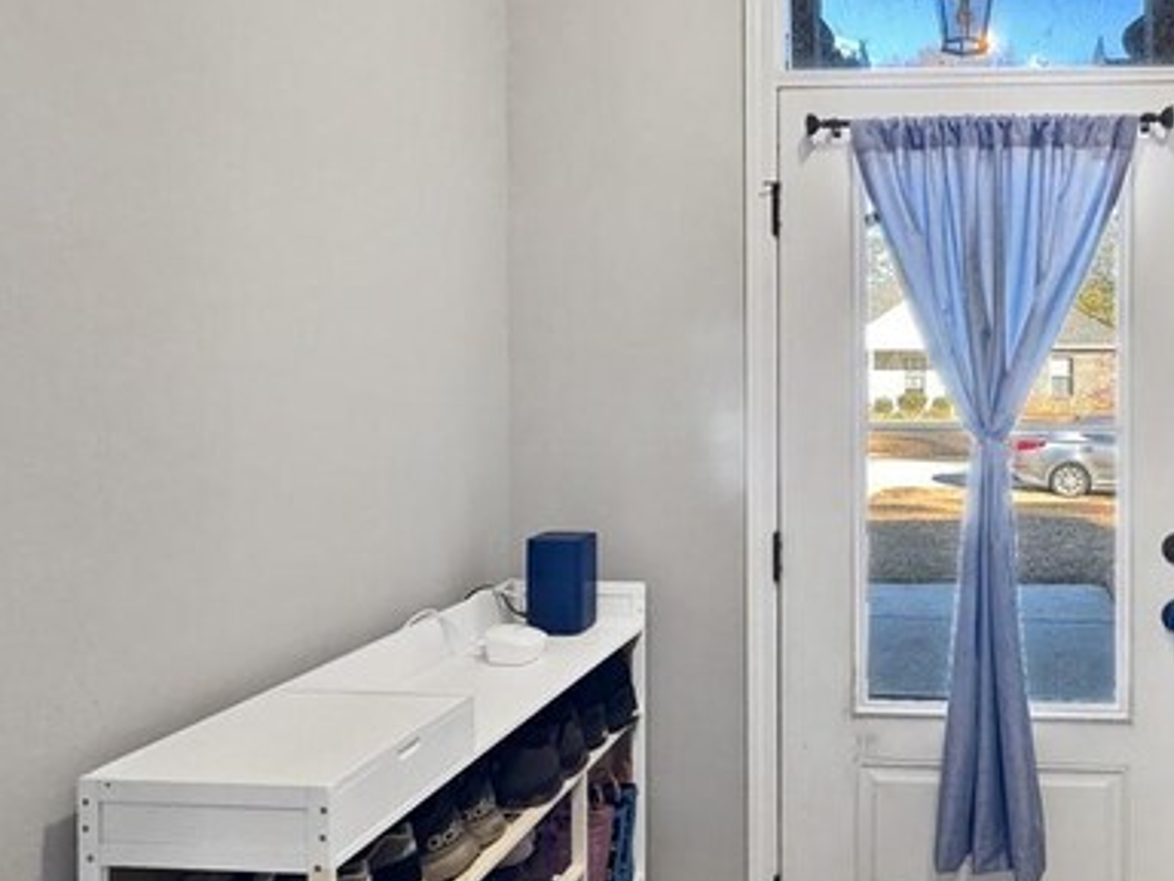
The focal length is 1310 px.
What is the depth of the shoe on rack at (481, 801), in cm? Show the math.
Endpoints: (466, 771), (491, 844)
Real span ≈ 10.6 cm
Span in pixels = √((491 − 466)² + (844 − 771)²) = 77 px
Depth = focal length × real span ÷ span in pixels = 1310 × 10.6 ÷ 77 = 180.3 cm
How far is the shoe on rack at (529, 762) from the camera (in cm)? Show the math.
Endpoints: (529, 724), (529, 808)
Real span ≈ 12.4 cm
Span in pixels = 808 − 724 = 84 px
Depth = focal length × real span ÷ span in pixels = 1310 × 12.4 ÷ 84 = 193.4 cm
